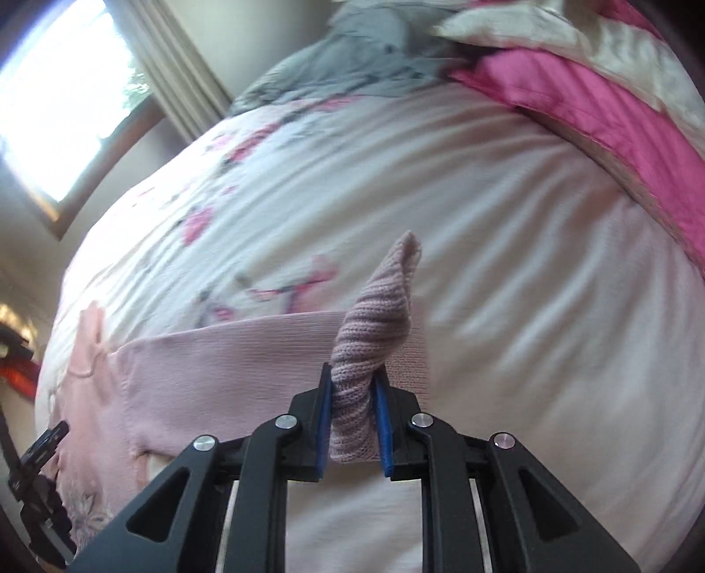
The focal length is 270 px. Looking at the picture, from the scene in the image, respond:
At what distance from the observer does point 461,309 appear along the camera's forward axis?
0.184 metres

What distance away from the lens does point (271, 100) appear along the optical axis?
659 millimetres

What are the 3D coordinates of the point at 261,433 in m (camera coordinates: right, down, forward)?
(-0.026, 0.038, 0.068)

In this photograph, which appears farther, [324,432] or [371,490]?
[371,490]

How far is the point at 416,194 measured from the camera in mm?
231

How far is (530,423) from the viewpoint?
0.136 m

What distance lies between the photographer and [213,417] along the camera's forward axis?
17.1 cm

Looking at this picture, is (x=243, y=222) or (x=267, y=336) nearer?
(x=267, y=336)

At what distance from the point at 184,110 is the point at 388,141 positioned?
61.05 inches

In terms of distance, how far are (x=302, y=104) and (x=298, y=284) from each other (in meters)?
0.493

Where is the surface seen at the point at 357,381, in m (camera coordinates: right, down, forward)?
(0.001, 0.031, 0.100)

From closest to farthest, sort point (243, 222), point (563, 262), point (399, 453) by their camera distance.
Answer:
1. point (399, 453)
2. point (563, 262)
3. point (243, 222)

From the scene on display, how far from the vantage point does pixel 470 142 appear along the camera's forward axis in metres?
0.243

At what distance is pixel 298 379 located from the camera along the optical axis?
0.533 feet

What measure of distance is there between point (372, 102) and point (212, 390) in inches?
16.06

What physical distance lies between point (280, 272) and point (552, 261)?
0.237m

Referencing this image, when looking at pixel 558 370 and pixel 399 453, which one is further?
pixel 558 370

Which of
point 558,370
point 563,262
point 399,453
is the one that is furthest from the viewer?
point 563,262

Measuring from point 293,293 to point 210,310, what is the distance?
0.100m

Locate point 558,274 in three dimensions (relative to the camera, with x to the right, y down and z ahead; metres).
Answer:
(0.164, -0.021, 0.171)

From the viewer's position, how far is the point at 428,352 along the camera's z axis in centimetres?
17.7

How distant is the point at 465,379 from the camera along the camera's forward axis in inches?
6.41

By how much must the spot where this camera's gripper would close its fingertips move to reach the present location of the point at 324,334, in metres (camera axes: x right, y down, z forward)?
(-0.019, -0.015, 0.040)

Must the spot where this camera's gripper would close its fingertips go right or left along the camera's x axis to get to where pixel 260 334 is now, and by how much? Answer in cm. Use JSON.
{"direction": "left", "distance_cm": 6.6}

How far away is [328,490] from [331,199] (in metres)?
0.250

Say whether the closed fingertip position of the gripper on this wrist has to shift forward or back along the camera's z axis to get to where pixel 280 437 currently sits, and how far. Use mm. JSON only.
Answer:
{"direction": "back", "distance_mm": 62}

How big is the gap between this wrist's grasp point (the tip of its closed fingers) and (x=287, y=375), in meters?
0.057
